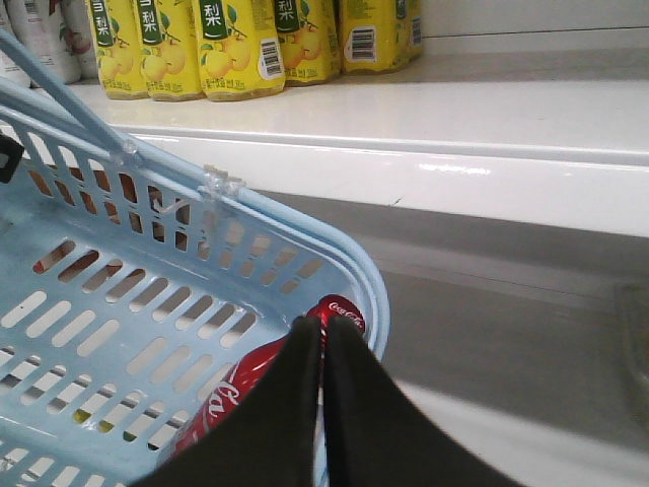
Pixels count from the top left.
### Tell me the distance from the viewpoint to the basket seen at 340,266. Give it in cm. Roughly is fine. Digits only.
22

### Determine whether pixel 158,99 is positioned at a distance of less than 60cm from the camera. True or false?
true

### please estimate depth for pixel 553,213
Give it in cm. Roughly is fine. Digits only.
23

